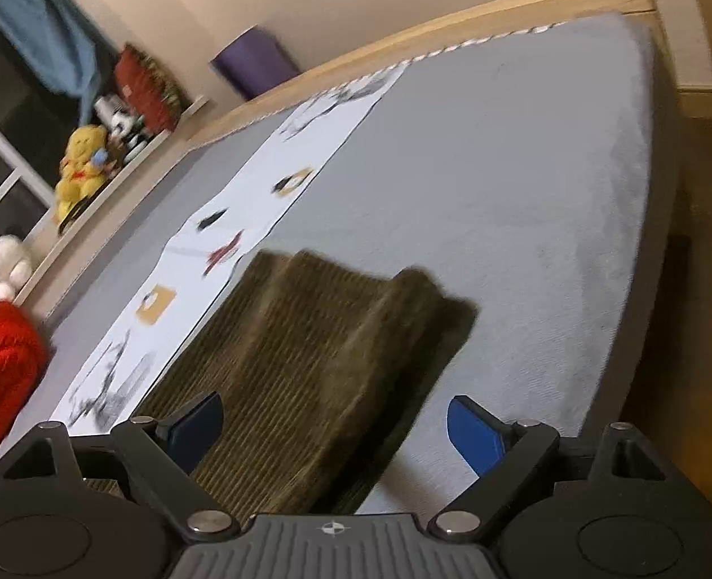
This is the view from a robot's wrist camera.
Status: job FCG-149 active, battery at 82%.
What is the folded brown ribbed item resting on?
It is resting on the grey fabric-covered surface.

How far away does the spot at (64, 145) sit from the point where this was shot? Give it in cm. Use a full sentence.
Seen from the camera, the spot at (64, 145) lies at a depth of 180.1 centimetres.

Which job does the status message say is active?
FCG-149

Measure the straight-line distance from the bed at (508, 192) to the pants at (328, 350). Give it in cm. Use a full sentence.
The actual distance between the bed at (508, 192) and the pants at (328, 350) is close to 18.5 centimetres.

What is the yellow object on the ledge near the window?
A soft toy

Give the depth of the bed at (508, 192) relative to the camera. Give it in cm. Use a full sentence.
From the viewpoint of this photo, the bed at (508, 192) is 31.4 centimetres away.

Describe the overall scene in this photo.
A folded brown ribbed cloth item lies on a wide, grey fabric-covered surface that has a white printed strip running across it. Soft toys sit along a ledge by a window at the upper left. A dark gripper with blue pads is visible at the bottom.

Which has the lower depth value, the spot at (313, 27) or the pants at (328, 350)? Use a full sentence.
Between the spot at (313, 27) and the pants at (328, 350), the one more in the foreground is the pants at (328, 350).

